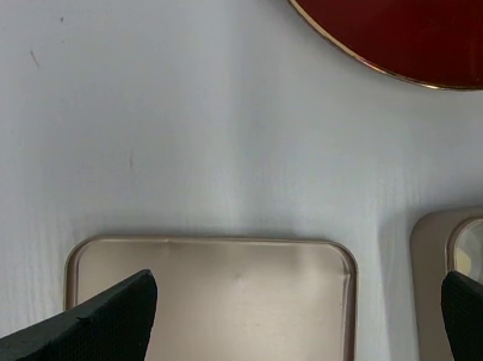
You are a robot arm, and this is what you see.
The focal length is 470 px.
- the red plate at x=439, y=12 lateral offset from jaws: right: 9.7 centimeters
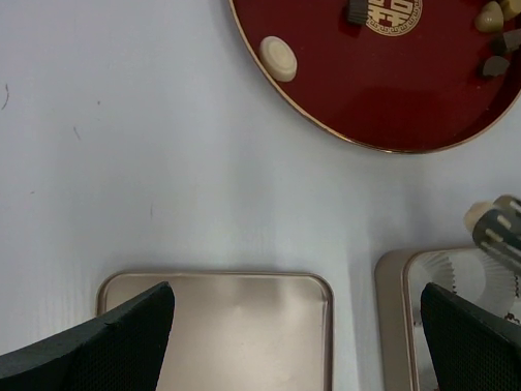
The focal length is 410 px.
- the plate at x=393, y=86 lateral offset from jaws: right: 8.5 centimeters
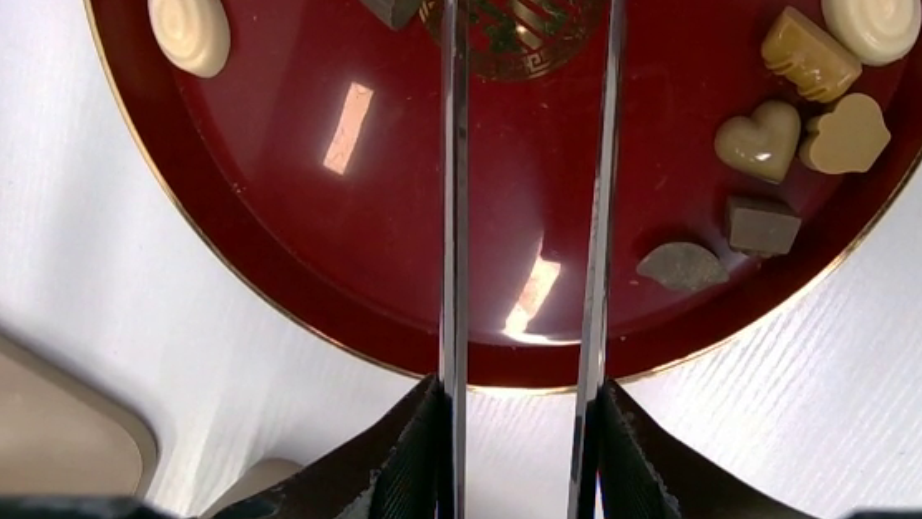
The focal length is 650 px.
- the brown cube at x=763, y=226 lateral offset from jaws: right: 8.2 centimeters
